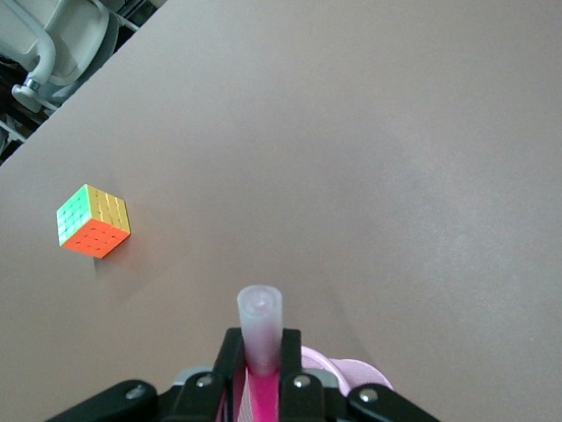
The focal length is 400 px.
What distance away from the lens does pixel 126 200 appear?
541mm

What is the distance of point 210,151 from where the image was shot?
1.590 ft

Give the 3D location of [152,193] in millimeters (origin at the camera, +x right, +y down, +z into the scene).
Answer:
(-166, -22, 515)

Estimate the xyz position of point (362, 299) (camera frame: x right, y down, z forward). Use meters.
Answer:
(0.067, 0.073, 0.320)

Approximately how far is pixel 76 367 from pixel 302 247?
0.327 metres

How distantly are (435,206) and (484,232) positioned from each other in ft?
0.138

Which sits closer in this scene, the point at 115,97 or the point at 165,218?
the point at 165,218

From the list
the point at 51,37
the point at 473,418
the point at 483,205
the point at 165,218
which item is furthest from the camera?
the point at 51,37

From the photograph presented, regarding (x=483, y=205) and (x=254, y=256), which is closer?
(x=483, y=205)

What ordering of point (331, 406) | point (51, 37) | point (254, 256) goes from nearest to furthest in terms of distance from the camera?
point (331, 406) < point (254, 256) < point (51, 37)

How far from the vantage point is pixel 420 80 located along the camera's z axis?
0.364 m

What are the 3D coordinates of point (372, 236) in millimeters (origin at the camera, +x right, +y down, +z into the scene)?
(78, 22, 335)

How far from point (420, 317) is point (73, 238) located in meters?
0.402

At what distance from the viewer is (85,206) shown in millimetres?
479

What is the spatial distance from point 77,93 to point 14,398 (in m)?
0.521

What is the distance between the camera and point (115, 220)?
1.643 feet

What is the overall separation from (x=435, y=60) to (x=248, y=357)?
0.328 meters

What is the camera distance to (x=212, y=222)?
0.440 m

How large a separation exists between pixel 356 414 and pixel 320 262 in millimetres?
248

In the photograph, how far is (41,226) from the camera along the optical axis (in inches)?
25.11

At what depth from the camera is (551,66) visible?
1.006 ft

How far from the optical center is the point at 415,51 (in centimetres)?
37.9

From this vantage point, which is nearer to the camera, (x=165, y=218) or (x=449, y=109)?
(x=449, y=109)
